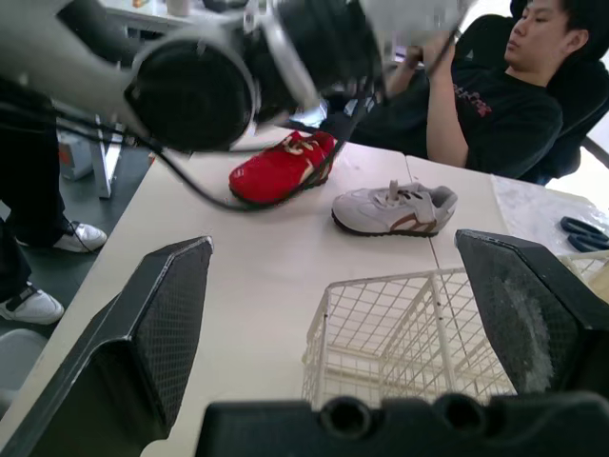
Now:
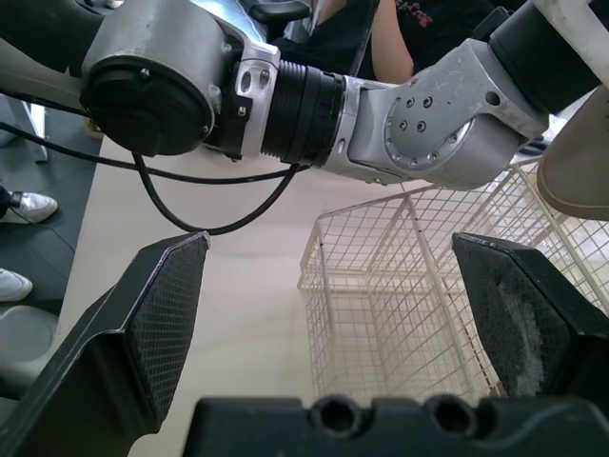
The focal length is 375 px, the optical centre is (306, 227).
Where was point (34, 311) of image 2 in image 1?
[37, 339]
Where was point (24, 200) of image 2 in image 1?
[78, 230]
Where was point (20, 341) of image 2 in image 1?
[11, 365]
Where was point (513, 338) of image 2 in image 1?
on the gripper
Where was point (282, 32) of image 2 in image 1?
[343, 107]
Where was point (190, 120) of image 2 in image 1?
moved
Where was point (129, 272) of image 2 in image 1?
on the gripper
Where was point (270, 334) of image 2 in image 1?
hidden
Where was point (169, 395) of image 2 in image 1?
on the gripper
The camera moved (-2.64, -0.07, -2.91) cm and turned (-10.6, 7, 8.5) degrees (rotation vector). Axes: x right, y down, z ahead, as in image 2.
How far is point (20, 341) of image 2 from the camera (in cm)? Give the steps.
Same point in image 1: (11, 365)
Lens distortion: small
Corrected for the turn = (11, 365) rotated by (10.6, -7, -8.5) degrees = (-28, 347)
Parallax in x = -28 − 20 = -48 px
Pixels from centre = -28 − 306 = -334 px
Depth = (focal length × move right − pixels from centre × move ahead) / parallax = (375 × (-2.64) − (-334) × (-2.91)) / (-48) = (-990 − 971.94) / (-48) = -1961.94 / (-48) = 40.9 cm
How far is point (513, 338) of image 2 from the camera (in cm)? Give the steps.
Same point in image 1: it moves with the camera, so can't triangulate
Estimated depth ≈ 7.5 cm
